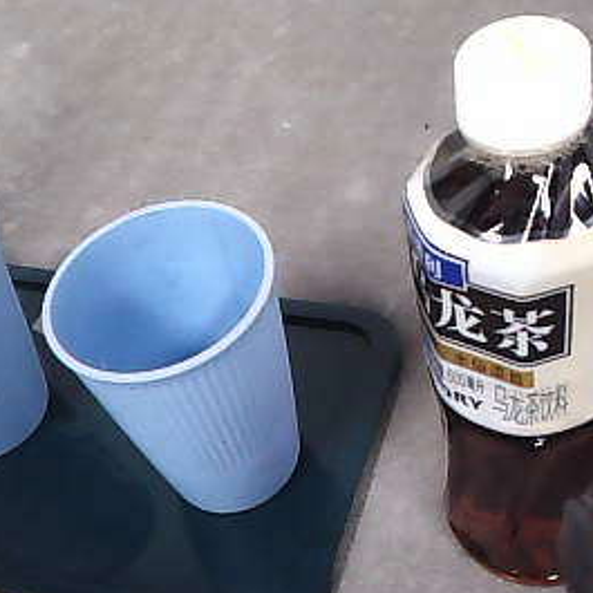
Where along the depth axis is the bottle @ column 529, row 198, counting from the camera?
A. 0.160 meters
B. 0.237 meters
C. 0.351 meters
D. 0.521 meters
B
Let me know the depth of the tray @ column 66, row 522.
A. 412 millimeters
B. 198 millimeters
A
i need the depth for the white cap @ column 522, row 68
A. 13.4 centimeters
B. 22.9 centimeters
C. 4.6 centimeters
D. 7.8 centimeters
B
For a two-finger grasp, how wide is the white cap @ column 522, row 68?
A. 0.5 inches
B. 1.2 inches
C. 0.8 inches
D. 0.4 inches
B
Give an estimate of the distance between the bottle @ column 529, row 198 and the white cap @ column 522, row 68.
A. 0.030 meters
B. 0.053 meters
A
